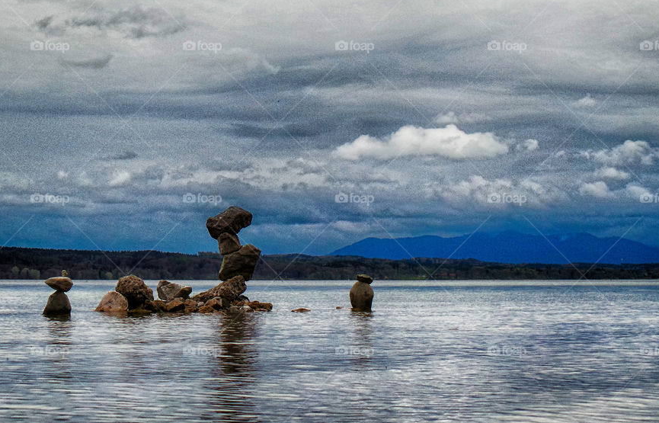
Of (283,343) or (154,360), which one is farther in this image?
(283,343)

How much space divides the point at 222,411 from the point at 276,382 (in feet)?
16.0

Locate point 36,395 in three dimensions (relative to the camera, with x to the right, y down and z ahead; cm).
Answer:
(-705, 443, 1798)

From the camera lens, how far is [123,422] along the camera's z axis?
48.1 feet

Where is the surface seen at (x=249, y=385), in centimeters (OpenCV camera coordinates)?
(-214, 466, 1991)

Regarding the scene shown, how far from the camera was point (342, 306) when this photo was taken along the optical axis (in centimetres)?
7713

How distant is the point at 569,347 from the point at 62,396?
22.2 metres

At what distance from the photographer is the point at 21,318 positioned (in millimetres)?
54725

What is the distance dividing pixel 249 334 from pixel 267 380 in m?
17.8

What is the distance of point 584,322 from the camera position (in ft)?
172

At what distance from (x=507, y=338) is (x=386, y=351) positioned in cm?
1008

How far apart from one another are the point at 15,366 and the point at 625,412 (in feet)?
59.3

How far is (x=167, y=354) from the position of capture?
27.3m

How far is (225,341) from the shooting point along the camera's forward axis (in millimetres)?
33333

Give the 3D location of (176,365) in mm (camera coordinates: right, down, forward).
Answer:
(-4965, 4993, 24110)

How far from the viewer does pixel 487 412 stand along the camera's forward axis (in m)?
16.0

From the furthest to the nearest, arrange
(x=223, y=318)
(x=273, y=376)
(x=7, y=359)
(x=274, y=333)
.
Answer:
(x=223, y=318), (x=274, y=333), (x=7, y=359), (x=273, y=376)

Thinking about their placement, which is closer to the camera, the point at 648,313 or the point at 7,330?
the point at 7,330

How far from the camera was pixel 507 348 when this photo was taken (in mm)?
31427

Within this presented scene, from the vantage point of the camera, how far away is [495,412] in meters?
16.0

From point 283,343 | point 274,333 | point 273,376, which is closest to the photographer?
point 273,376

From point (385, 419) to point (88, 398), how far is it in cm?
711

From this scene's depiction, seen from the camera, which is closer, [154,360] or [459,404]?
[459,404]
